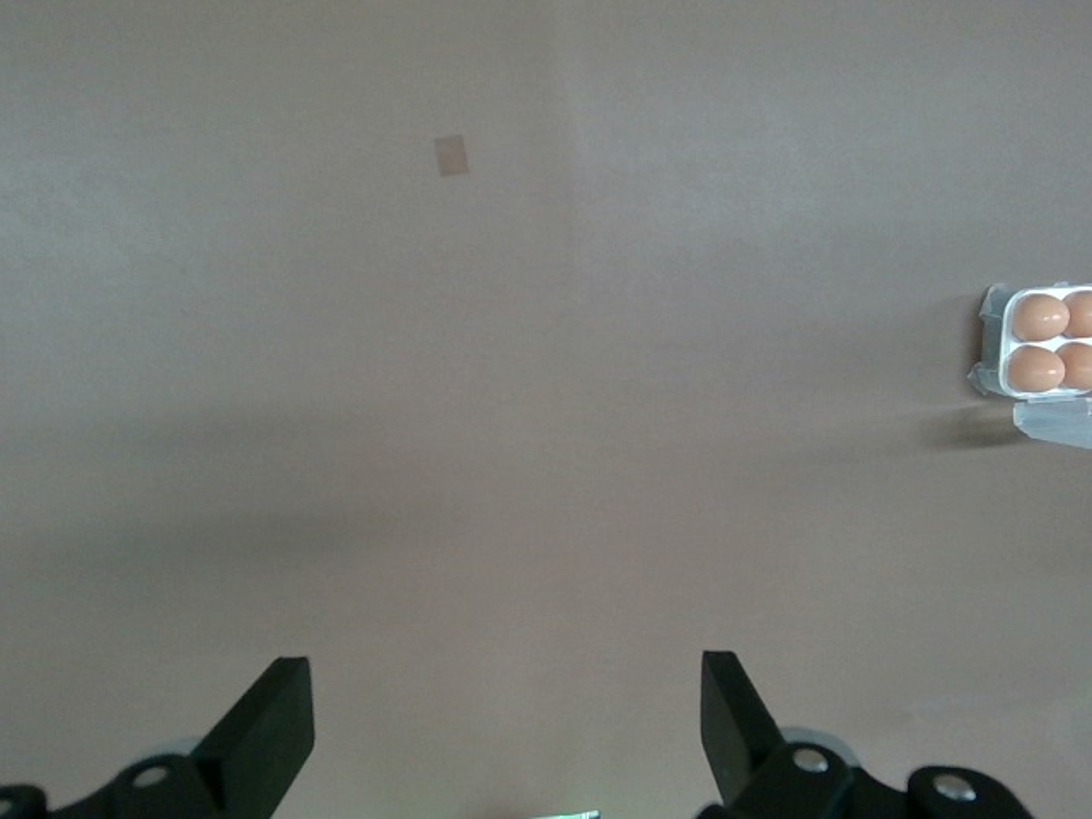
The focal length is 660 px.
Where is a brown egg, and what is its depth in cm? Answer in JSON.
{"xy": [1041, 316], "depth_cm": 56.3}
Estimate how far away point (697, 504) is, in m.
0.62
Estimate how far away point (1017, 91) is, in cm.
57.2
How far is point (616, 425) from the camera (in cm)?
59.4
